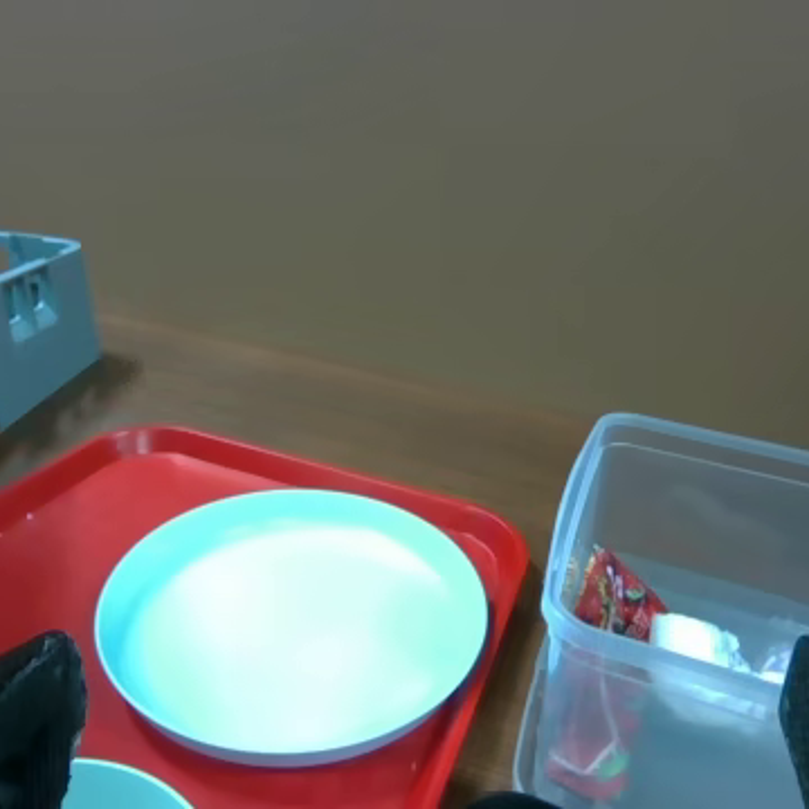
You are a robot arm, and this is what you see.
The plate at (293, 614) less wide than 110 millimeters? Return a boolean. False
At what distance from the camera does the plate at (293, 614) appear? About 36.8 centimeters.
